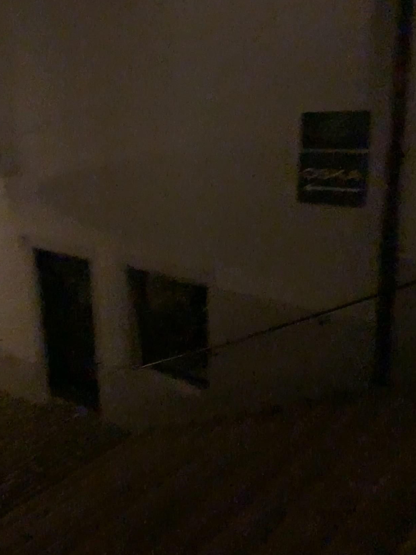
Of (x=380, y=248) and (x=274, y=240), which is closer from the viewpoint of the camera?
(x=380, y=248)

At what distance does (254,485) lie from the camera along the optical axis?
11.0 ft

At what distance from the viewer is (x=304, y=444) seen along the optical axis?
3.73m

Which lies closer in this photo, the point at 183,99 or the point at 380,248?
the point at 380,248

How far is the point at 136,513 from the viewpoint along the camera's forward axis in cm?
370

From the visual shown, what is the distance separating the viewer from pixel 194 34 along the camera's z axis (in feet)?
15.0

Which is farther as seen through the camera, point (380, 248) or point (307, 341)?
point (307, 341)

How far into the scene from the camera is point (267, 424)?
14.9 feet

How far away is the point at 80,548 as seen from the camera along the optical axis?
3.55 meters

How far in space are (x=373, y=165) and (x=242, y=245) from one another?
1.43 metres

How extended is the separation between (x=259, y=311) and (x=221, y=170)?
134cm

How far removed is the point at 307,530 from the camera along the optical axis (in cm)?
258

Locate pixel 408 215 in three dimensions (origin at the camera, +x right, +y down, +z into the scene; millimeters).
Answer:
(1429, -442, 3822)

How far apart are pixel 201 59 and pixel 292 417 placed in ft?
10.4

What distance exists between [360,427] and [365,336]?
877 millimetres

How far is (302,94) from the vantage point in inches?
162

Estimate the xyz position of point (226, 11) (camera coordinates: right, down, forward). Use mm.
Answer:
(156, -2185, 4310)

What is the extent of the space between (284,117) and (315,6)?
821 mm

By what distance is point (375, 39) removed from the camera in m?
3.69

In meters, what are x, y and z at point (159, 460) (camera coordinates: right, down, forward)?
(-0.43, 1.60, 4.73)

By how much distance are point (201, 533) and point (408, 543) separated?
1.27 meters
